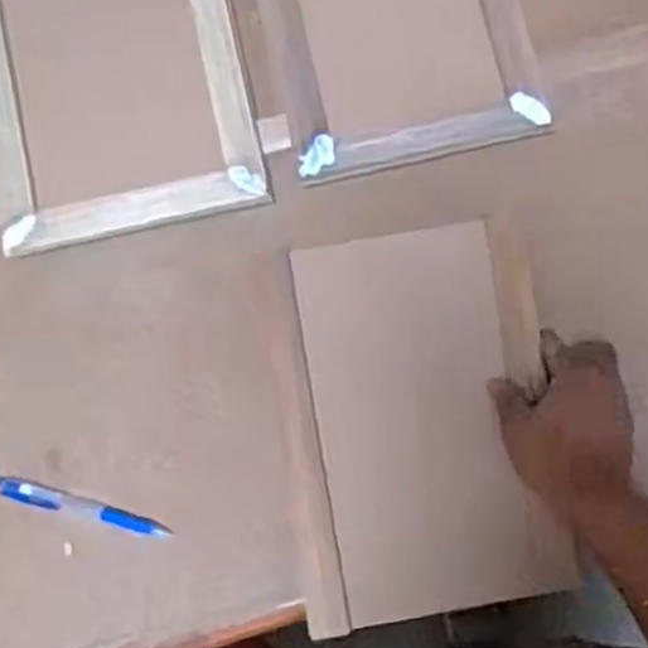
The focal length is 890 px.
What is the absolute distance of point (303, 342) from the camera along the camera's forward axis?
0.71m

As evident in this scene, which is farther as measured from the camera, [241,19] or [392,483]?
[241,19]

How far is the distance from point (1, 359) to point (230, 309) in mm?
179

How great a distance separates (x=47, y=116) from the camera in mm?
779

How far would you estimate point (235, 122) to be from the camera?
0.75m

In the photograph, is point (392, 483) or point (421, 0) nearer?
point (392, 483)

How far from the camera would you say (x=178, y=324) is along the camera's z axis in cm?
72.1

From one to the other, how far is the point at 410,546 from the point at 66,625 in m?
0.27

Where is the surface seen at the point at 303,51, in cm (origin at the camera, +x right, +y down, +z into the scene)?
(-1.3, -21.9, 76.6)

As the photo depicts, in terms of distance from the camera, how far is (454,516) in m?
0.68

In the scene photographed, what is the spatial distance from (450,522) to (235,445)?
17.6cm

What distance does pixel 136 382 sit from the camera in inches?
28.29

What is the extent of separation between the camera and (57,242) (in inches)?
29.07

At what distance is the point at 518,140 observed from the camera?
715 mm

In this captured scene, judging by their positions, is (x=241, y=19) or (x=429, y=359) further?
(x=241, y=19)

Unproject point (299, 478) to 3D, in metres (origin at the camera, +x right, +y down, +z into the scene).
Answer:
(-0.017, 0.119, 0.684)

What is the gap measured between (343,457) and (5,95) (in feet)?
1.30

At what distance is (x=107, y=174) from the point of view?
764 mm

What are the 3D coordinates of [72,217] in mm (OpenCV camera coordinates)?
(-189, -79, 743)

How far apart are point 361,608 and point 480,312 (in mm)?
247

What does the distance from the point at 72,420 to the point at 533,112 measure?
1.422 feet
